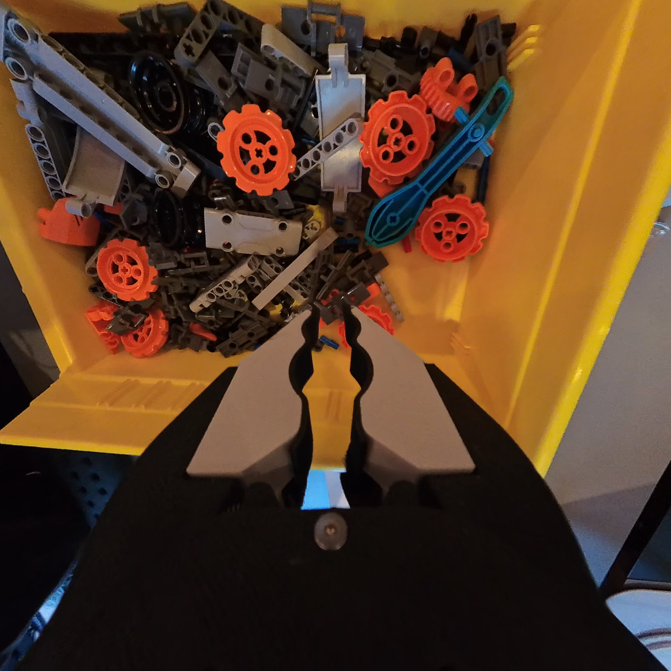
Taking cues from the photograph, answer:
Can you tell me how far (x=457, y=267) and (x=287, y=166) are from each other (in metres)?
0.122

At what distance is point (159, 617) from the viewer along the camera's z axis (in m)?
0.041

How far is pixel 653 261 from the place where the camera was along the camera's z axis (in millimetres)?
176

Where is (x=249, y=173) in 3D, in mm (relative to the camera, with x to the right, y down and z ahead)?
(-46, -87, 151)

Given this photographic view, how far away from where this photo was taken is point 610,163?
9.0 centimetres

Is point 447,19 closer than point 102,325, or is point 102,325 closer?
point 447,19

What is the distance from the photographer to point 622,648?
41 millimetres

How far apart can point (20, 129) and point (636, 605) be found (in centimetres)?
66.2

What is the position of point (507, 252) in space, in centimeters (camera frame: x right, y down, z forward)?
(8.9, -4.3, 14.5)

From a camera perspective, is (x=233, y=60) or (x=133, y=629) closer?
(x=133, y=629)

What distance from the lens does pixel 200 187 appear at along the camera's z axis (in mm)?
171

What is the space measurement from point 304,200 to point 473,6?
4.48 inches

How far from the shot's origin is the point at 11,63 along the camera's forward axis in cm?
12.5

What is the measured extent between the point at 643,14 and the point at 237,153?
0.152 meters

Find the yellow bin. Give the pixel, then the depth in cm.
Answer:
[544, 254], 11.9 cm

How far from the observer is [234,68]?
12.9cm

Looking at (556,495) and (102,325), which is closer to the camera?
(102,325)

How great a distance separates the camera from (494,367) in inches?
6.16
